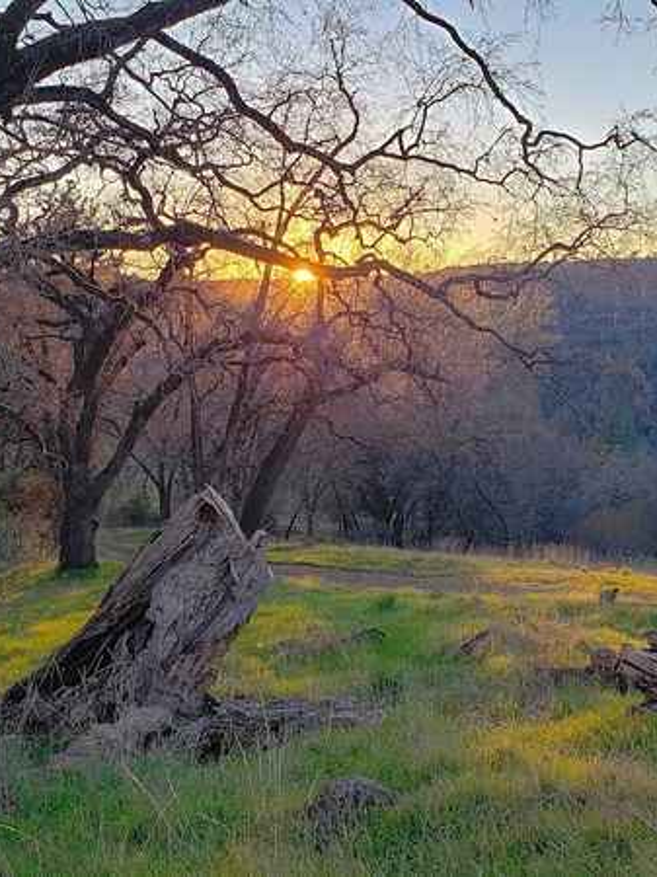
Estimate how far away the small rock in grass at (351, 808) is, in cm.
438.3
